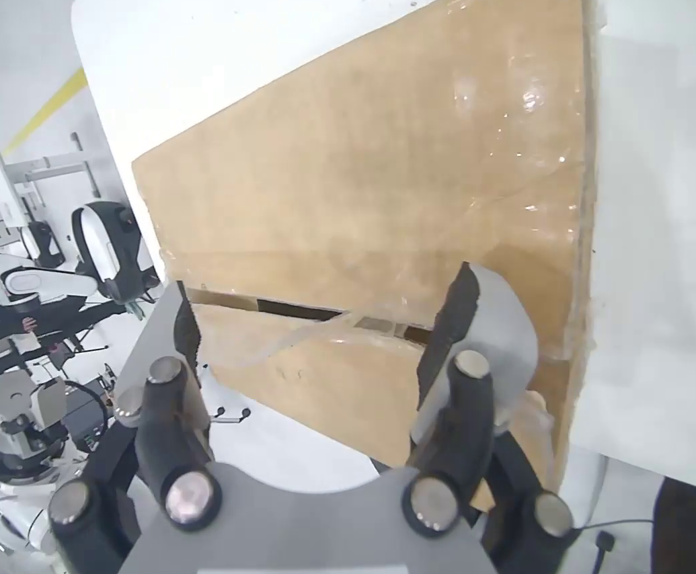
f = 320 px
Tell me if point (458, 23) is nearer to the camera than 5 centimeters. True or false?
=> False
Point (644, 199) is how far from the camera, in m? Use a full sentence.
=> Relative to the camera, point (644, 199) sits at a depth of 0.212 meters.
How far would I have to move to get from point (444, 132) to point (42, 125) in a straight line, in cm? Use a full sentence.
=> From point (444, 132) to point (42, 125) it is 370.6 centimeters.
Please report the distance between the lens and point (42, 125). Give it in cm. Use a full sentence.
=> Relative to the camera, point (42, 125) sits at a depth of 238.8 centimeters.
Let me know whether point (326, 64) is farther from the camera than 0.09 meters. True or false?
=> True
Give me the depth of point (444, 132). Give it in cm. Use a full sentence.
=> Along the camera's viewing axis, point (444, 132) is 11.1 centimeters out.
